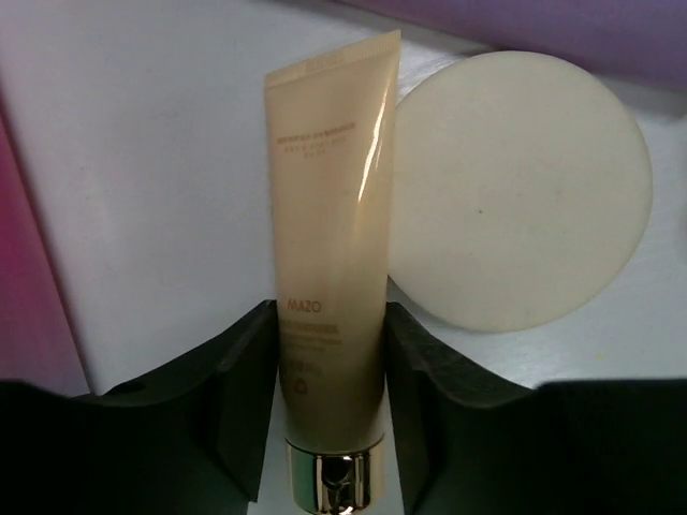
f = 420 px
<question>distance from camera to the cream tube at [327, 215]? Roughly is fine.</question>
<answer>About 12 cm.</answer>
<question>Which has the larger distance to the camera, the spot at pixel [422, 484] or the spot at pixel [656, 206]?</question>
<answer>It would be the spot at pixel [656, 206].</answer>
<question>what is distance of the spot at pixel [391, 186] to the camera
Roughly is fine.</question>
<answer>Close to 13 cm.</answer>
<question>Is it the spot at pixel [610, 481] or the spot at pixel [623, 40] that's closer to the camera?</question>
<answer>It's the spot at pixel [610, 481].</answer>
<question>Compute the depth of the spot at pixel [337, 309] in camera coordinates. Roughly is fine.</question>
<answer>Roughly 12 cm from the viewpoint.</answer>
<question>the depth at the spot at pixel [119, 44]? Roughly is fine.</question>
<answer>Somewhere near 15 cm.</answer>
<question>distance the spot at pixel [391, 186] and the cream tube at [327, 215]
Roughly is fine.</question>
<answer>Just about 2 cm.</answer>
